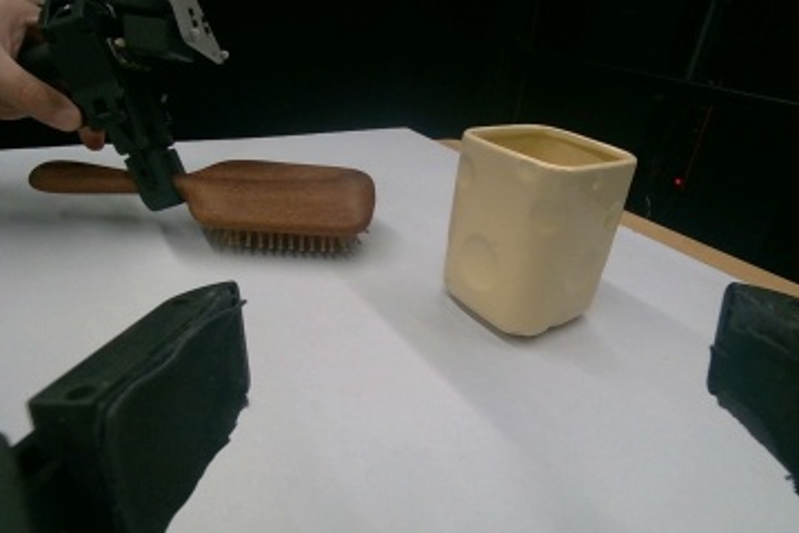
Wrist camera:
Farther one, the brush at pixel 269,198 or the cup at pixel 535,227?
The brush
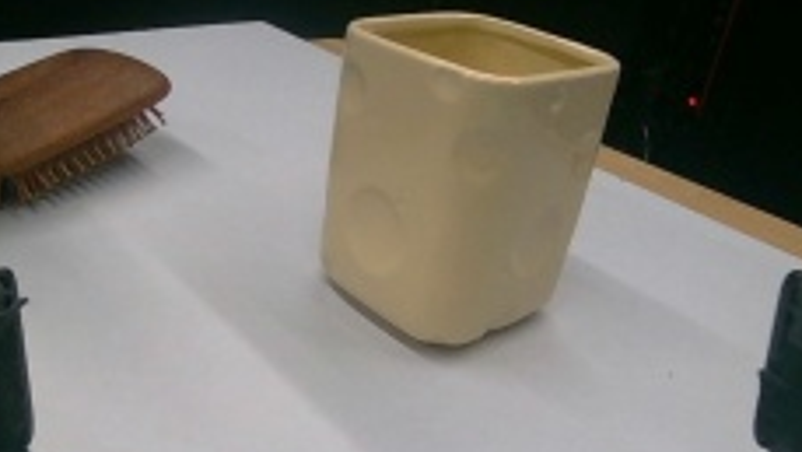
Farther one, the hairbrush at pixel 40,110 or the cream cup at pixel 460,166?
The hairbrush
